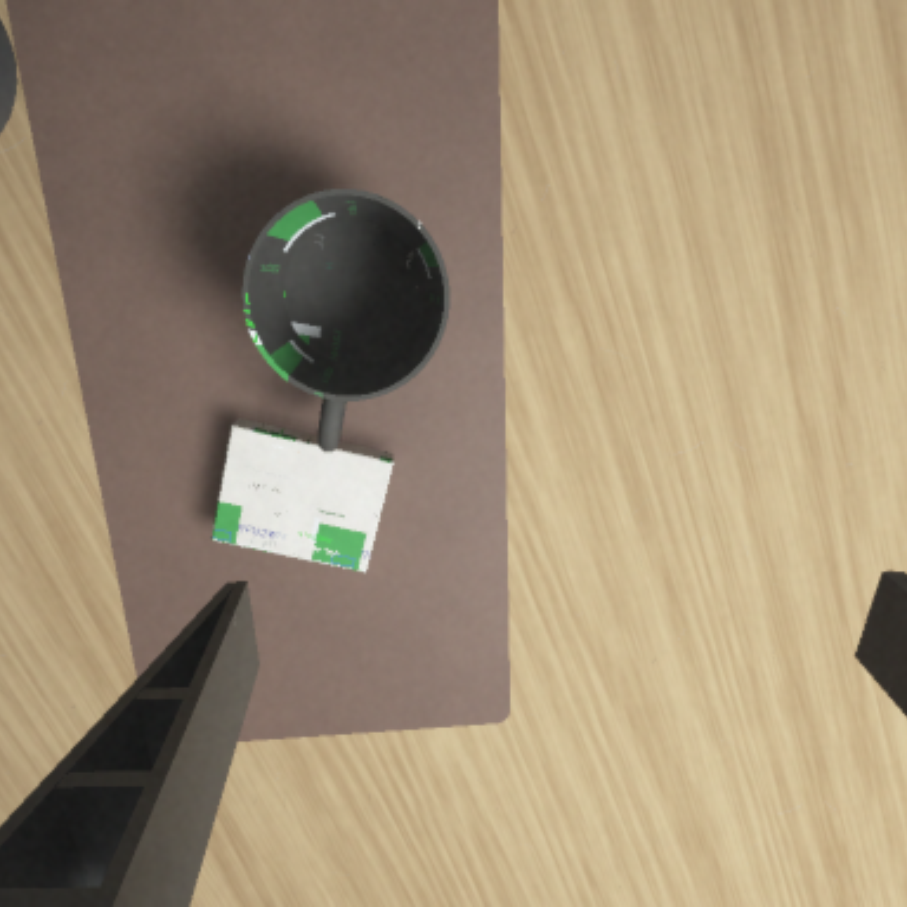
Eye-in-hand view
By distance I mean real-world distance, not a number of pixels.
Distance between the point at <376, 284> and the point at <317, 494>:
117 mm
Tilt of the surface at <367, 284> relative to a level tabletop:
0 degrees
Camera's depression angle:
74 degrees
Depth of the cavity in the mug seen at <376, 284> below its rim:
66 mm
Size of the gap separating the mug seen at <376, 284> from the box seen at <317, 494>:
12 mm
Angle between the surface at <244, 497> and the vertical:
90 degrees
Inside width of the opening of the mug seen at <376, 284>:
83 mm
